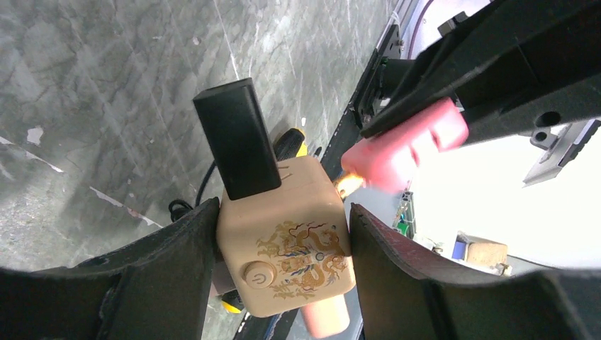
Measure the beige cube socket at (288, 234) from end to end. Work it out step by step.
True span ≈ 5.4 cm
Endpoints: (223, 255), (345, 217)
Span in the image = √((345 - 223)² + (255 - 217)²) = 128 px
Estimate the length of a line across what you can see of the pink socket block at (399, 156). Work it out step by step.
True span ≈ 5.8 cm
Endpoints: (361, 176), (465, 123)
Span in the image = √((465 - 361)² + (176 - 123)²) = 117 px
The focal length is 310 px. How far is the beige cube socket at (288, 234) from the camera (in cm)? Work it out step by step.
Depth = focal length × true span / span in the image = 310 × 5.4 / 128 = 13.1 cm
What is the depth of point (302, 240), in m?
0.129
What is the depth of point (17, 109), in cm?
13.8
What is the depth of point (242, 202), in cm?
13.7
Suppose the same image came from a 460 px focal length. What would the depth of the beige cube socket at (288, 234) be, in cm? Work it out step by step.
Depth = focal length × true span / span in the image = 460 × 5.4 / 128 = 19.4 cm
